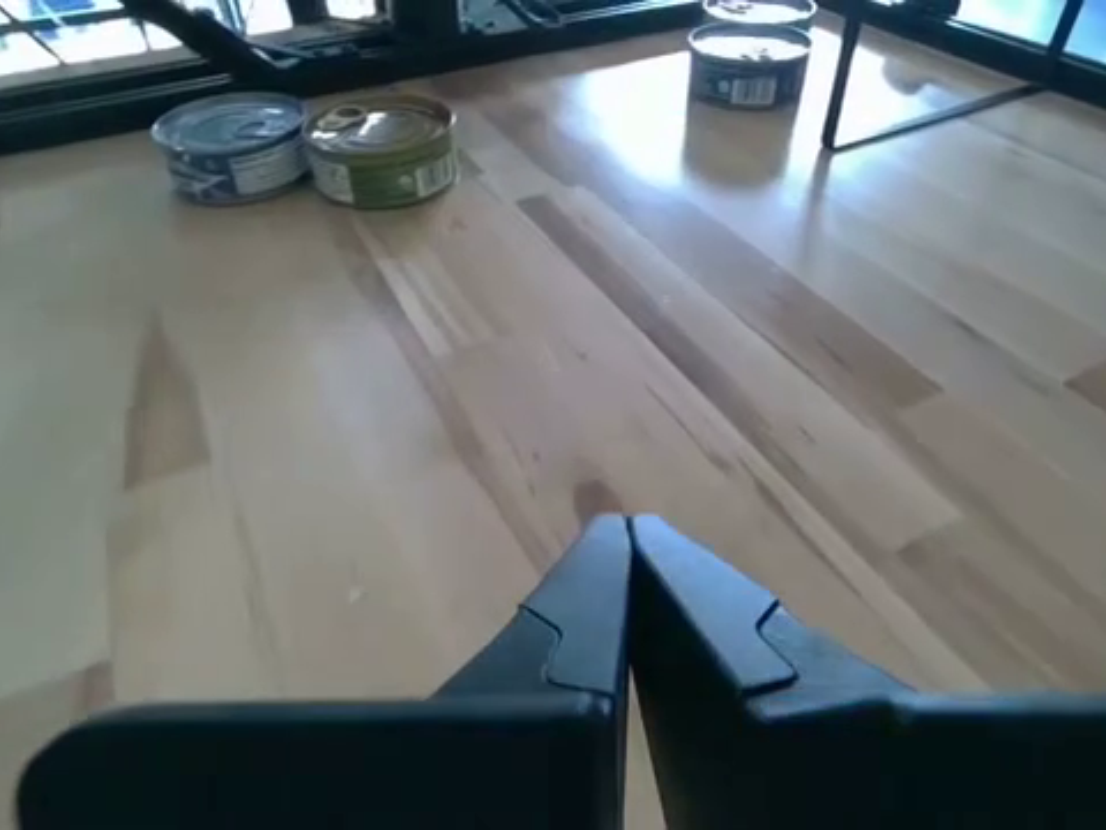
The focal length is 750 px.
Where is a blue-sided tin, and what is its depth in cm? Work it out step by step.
Location: (229, 137)
Opposite edges: (167, 158), (300, 139)
Apparent size = √((300 − 167)² + (158 − 139)²) = 134 px
Actual size ≈ 7.1 cm
Distance from the camera = focal length × actual size ÷ apparent size = 750 × 7.1 ÷ 134 = 39.7 cm
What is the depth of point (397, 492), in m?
0.26
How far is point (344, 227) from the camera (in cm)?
40.3
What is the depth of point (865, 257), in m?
0.37
